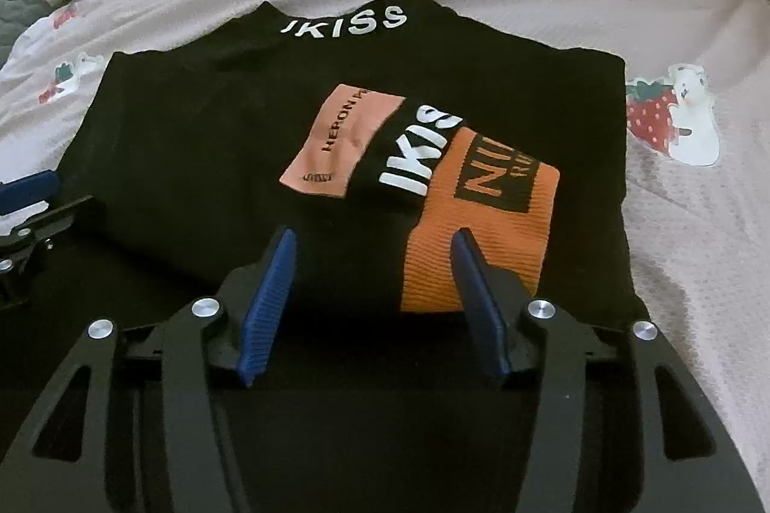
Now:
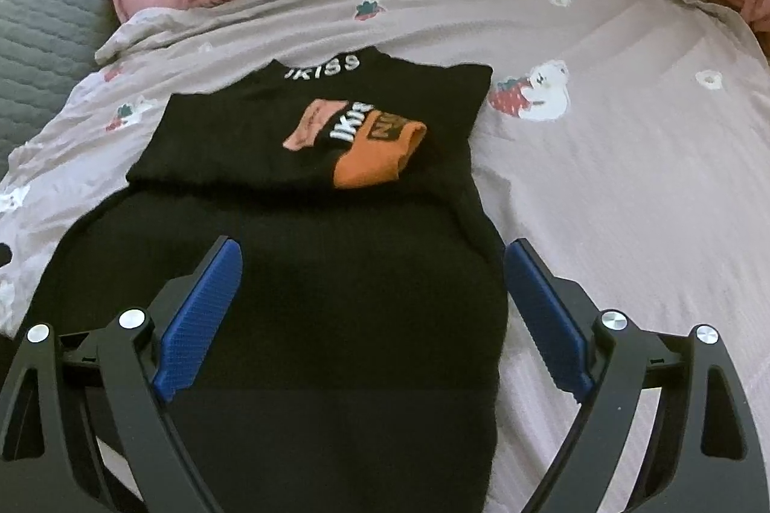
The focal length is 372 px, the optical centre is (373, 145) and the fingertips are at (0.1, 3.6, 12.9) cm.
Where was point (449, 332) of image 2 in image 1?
out of view
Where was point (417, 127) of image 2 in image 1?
[555, 183]
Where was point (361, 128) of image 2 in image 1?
[441, 167]
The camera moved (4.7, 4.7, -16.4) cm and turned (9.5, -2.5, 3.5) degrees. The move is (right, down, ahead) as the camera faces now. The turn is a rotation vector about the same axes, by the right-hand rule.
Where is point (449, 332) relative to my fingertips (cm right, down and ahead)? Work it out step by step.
In image 1: out of view, so can't triangulate
Depth: about 16.9 cm
Right of the camera: about 3.8 cm
Down from the camera: about 9.6 cm
From the fingertips = (right, down, depth) - fingertips = (3.8, 9.6, 16.9) - (0.1, 3.6, 12.9) = (3.7, 6.0, 4.0) cm
Is that point where the fingertips would close? no
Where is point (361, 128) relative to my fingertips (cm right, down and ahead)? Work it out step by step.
In image 1: (441, 167)
Lens distortion: small
Corrected for the turn = (441, 167) rotated by (-9.5, 2.5, -3.5) degrees = (463, 226)
Shift in x = 463 - 361 = 102 px
Pixels from centre = 463 - 373 = 90 px
Depth = (focal length * move right - pixels from centre * move ahead) / shift = (372 * 4.7 - 90 * (-16.4)) / 102 = (1748.4 - (-1476)) / 102 = 3224.4 / 102 = 31.6 cm
Right of the camera = (x - centre x) * depth / focal length = (361 - 373) * 31.6 / 372 = -1.0 cm
Down from the camera = (y - centre y) * depth / focal length = (128 - 145) * 31.6 / 372 = -1.4 cm
From the fingertips = (right, down, depth) - fingertips = (-1.0, -1.4, 31.6) - (0.1, 3.6, 12.9) = (-1.1, -5.0, 18.7) cm
Is that point where the fingertips would close? no
